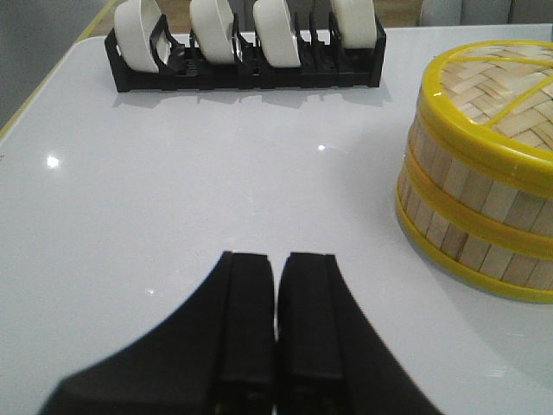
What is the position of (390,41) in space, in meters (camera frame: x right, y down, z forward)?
(0.208, -0.270, 0.785)

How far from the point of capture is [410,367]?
329mm

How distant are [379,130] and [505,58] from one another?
21.3 cm

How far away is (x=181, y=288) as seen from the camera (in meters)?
0.385

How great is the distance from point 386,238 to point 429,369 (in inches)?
5.27

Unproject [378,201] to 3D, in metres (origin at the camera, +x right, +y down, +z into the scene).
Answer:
(0.111, 0.015, 0.467)

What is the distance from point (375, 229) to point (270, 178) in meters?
0.138

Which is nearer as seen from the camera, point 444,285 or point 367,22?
point 444,285

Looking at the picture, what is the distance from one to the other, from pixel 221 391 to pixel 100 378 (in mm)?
20

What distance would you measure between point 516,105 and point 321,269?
0.283 metres

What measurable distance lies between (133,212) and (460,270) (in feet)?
1.089

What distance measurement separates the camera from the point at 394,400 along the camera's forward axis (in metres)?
0.068

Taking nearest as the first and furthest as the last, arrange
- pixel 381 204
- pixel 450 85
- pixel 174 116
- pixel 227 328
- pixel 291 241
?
pixel 227 328
pixel 450 85
pixel 291 241
pixel 381 204
pixel 174 116

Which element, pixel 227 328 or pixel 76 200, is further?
pixel 76 200

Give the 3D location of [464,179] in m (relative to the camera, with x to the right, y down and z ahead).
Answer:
(0.147, -0.007, 0.334)

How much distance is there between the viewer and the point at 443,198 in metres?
0.361

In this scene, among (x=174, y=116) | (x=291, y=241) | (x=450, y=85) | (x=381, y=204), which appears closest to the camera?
(x=450, y=85)

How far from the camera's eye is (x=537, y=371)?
0.323 m

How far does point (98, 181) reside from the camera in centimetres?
50.1

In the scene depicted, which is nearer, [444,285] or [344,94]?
[444,285]

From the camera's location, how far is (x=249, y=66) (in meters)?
0.661

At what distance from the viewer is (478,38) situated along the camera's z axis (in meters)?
0.788

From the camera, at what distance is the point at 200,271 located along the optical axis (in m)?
0.398
